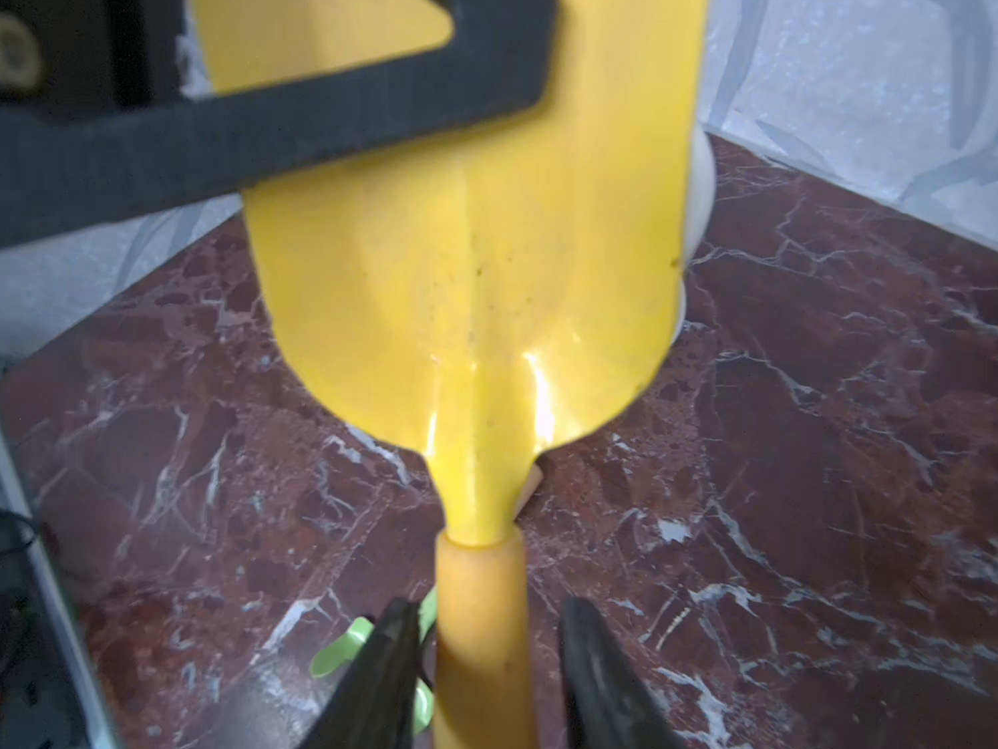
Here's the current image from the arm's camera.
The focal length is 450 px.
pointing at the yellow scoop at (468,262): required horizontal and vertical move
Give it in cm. left 0 centimetres, up 7 centimetres
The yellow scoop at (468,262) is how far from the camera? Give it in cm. ~8 centimetres
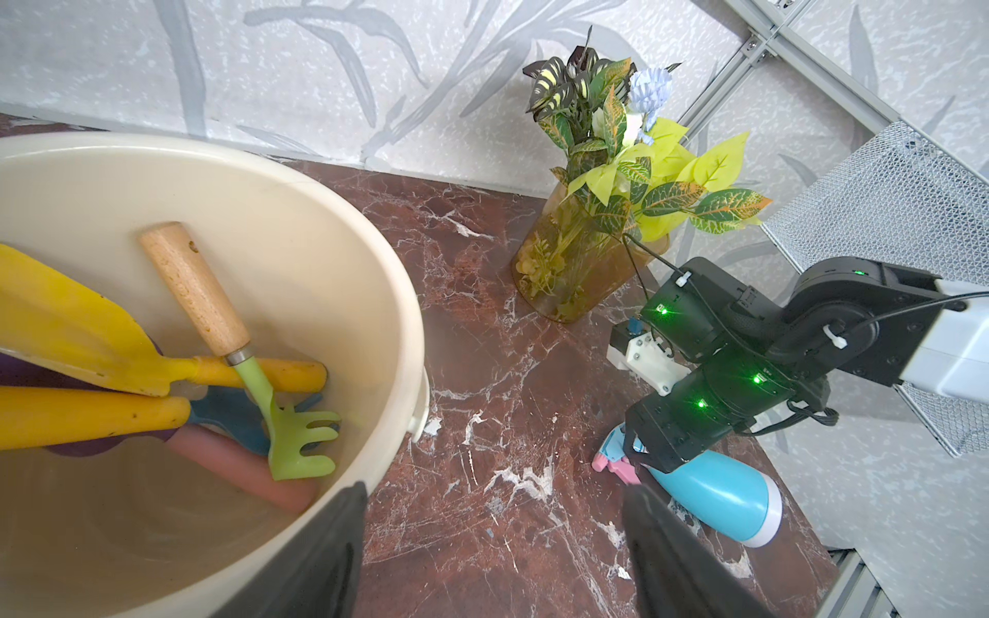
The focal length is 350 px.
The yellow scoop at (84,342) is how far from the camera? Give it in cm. ~17 centimetres
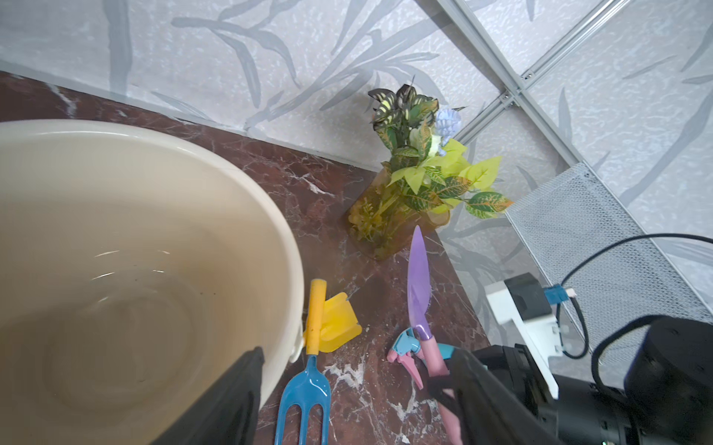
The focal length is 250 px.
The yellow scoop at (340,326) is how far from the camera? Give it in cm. ~40 centimetres
